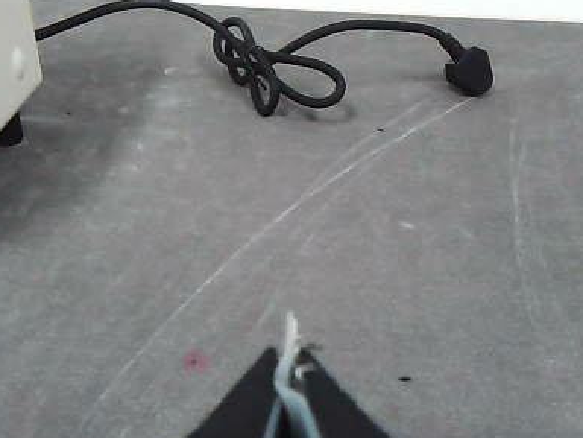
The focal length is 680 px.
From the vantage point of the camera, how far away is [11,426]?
0.255 metres

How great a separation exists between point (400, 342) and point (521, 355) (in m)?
0.053

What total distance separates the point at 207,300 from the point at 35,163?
174 millimetres

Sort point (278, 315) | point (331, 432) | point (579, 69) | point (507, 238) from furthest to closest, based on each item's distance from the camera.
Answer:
point (579, 69)
point (507, 238)
point (278, 315)
point (331, 432)

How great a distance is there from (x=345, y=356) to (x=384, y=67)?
35.7 centimetres

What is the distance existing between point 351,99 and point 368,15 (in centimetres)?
22.7

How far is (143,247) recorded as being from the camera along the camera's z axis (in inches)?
14.01

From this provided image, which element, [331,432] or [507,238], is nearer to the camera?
[331,432]

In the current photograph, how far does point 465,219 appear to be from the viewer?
391 millimetres

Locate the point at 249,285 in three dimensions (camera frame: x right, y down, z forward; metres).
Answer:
(-0.020, 0.032, 0.333)

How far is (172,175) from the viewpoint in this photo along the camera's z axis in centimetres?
42.1

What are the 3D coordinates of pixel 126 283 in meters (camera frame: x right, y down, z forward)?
(-0.079, 0.031, 0.329)

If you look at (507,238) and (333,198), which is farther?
(333,198)

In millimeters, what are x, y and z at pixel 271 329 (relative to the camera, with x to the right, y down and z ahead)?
(-9, 50, 307)

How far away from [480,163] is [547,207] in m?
0.060

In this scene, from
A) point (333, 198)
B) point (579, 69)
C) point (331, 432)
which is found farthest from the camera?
point (579, 69)

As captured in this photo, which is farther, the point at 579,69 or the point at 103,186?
the point at 579,69

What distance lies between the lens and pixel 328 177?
0.429m

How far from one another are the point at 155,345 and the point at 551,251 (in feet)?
0.701

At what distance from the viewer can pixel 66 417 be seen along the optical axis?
260mm

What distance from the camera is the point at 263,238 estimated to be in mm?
368

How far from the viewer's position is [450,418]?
0.267 meters

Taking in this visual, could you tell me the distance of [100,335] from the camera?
0.979ft
